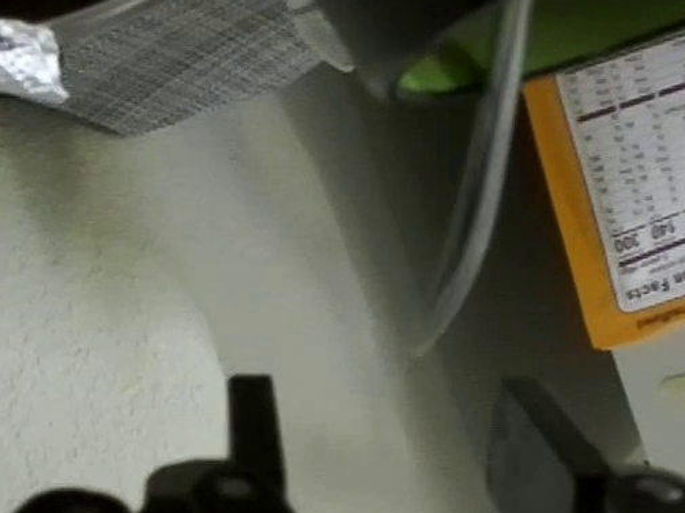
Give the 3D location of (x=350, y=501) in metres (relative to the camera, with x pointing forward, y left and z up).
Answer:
(0.619, -0.004, -0.153)

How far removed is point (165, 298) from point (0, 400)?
133 millimetres

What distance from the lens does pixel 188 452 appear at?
50.5 cm

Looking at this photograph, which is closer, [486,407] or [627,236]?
[627,236]

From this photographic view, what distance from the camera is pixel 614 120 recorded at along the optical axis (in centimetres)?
40.2

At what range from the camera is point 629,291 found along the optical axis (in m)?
0.412

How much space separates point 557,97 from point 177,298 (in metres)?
0.231

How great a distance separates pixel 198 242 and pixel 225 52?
120mm

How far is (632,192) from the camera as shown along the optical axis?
0.405 m

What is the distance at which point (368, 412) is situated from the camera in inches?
26.33

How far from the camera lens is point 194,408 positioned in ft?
1.705

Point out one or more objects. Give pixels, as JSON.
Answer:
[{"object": "handle", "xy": [481, 189]}]

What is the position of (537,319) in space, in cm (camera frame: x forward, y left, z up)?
(93.4, -17.2, -5.8)

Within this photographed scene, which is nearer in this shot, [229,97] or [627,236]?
[627,236]

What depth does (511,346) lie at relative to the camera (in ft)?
2.938

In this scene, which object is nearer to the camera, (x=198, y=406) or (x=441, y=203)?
(x=198, y=406)

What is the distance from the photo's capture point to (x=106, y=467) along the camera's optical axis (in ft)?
1.488

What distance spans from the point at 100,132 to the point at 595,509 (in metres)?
0.431
